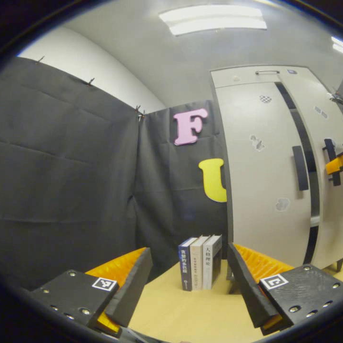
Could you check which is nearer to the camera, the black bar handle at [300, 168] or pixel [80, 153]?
black bar handle at [300, 168]

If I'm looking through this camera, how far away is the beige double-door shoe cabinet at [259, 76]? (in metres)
0.45

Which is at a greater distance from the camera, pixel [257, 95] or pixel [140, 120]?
pixel [140, 120]

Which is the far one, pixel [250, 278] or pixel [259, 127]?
pixel [259, 127]

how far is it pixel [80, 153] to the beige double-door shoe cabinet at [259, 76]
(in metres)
1.02

